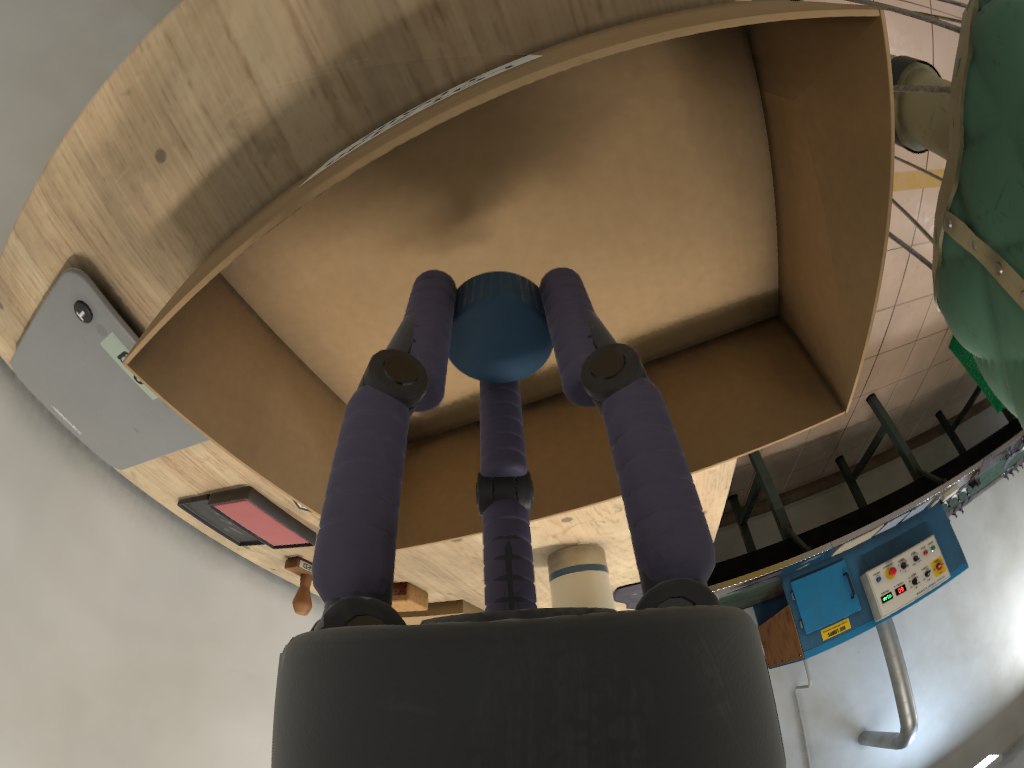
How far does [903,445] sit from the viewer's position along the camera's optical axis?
152.9 centimetres

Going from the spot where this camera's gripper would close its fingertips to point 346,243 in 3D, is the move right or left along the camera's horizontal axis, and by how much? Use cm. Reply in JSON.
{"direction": "left", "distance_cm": 7.6}

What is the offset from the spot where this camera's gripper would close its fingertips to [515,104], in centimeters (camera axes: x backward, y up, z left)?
(-1.5, 9.9, -0.5)

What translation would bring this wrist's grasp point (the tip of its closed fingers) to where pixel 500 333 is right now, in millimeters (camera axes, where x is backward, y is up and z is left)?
(6, 0, -1)

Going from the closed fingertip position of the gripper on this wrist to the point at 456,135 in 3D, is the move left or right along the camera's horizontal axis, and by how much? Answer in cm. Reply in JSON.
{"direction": "left", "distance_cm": 1.9}

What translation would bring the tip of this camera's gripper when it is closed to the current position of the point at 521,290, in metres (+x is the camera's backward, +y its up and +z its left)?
(0.009, 0.013, -0.007)

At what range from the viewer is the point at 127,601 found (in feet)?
0.949

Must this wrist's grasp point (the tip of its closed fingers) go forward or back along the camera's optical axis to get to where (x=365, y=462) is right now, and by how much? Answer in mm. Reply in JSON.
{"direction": "back", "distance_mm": 60}

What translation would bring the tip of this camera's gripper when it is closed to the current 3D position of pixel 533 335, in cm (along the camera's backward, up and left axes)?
(0.5, 0.0, -1.0)

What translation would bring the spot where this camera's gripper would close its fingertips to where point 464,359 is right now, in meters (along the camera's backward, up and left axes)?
(-0.001, -0.007, 0.011)

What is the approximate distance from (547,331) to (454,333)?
28mm

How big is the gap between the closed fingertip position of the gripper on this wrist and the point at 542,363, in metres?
0.016

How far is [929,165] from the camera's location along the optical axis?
2.781 ft

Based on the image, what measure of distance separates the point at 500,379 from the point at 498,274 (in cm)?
3.4

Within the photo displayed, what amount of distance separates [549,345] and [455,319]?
0.030 metres

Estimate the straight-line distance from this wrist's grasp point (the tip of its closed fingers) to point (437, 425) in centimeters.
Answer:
16.8

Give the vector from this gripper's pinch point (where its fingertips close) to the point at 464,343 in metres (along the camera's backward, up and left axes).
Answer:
(0.004, -0.002, 0.010)

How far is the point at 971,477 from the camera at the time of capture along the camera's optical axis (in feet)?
3.821

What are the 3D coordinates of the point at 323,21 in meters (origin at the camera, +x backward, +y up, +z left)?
(-0.110, 0.144, 0.075)

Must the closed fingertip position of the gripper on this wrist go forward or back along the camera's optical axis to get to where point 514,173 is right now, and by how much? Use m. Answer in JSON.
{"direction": "forward", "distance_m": 0.038}
